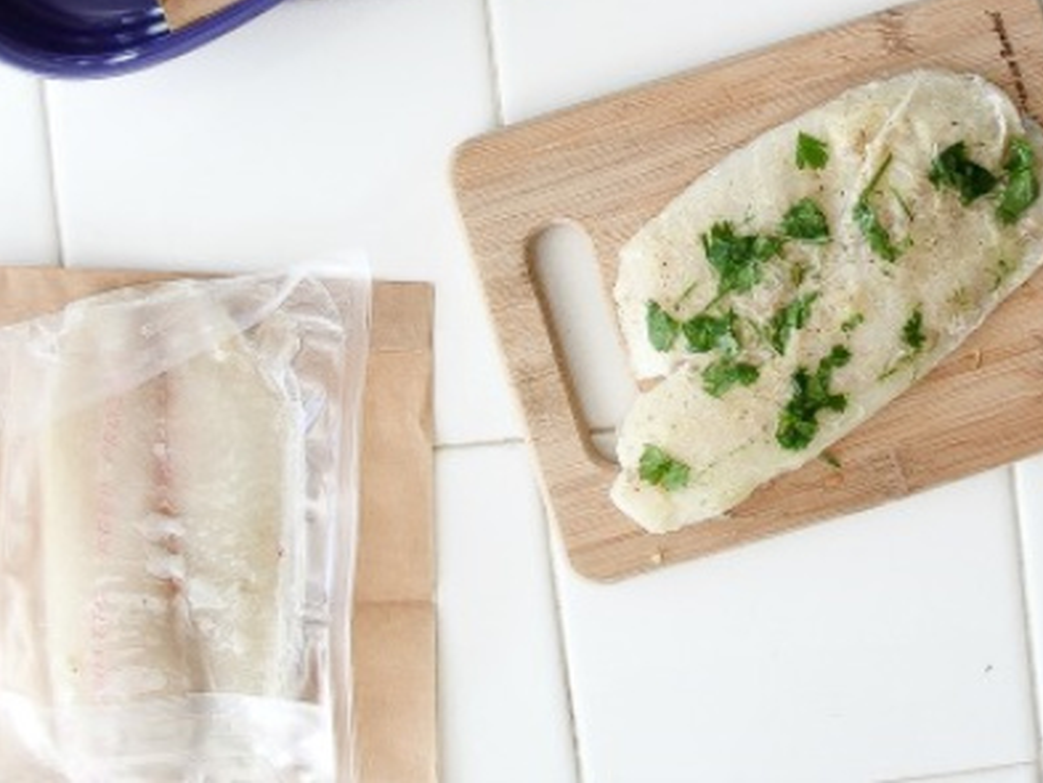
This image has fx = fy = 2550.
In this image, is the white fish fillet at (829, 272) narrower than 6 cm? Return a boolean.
False
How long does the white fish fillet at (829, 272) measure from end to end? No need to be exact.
18 cm
